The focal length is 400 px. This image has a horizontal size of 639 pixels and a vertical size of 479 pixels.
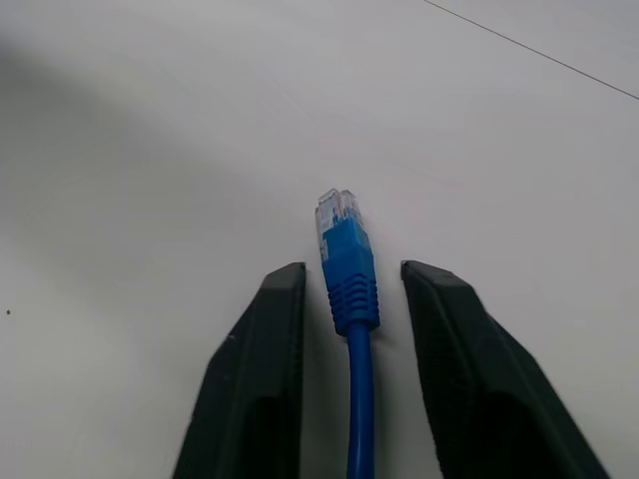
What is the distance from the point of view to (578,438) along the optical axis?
5.8 centimetres

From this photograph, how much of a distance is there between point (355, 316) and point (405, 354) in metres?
0.021

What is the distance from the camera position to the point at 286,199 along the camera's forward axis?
12.7cm

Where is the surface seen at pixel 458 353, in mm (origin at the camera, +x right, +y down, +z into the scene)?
(23, 19, 63)

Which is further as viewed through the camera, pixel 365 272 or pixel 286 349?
pixel 365 272

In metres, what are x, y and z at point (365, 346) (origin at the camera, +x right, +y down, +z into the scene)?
(0.011, 0.024, 0.086)

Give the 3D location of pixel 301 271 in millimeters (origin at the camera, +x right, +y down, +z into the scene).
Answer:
(-3, 8, 98)

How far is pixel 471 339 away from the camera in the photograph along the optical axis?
0.064 m

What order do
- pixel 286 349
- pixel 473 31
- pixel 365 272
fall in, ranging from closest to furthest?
1. pixel 286 349
2. pixel 365 272
3. pixel 473 31

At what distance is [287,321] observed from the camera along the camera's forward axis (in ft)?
0.233

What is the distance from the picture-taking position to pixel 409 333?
0.103m

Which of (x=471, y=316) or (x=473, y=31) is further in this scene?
(x=473, y=31)

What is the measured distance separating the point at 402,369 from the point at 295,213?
2.20 inches

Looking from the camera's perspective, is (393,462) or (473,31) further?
(473,31)

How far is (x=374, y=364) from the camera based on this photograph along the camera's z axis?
9.9 cm

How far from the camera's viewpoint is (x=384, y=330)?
0.104 meters

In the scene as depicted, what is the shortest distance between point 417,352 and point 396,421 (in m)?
0.019

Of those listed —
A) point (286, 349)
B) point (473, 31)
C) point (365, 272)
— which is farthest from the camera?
point (473, 31)

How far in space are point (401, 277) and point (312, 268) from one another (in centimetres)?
2.5

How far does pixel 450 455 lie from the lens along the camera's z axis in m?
0.068

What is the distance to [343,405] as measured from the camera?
0.302 ft
